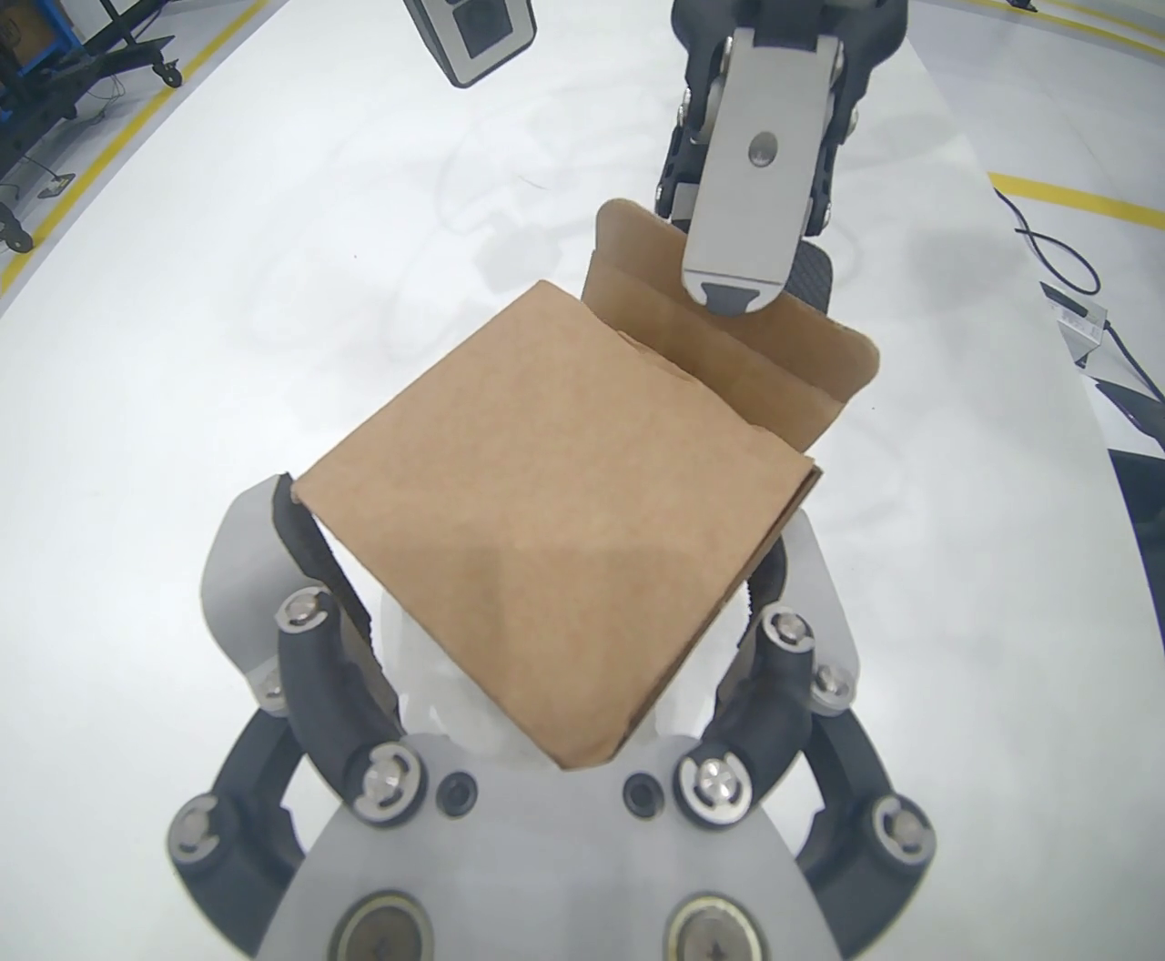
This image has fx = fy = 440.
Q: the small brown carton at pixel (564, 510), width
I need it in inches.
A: 3.9
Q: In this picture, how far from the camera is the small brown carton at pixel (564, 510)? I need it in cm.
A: 8.8
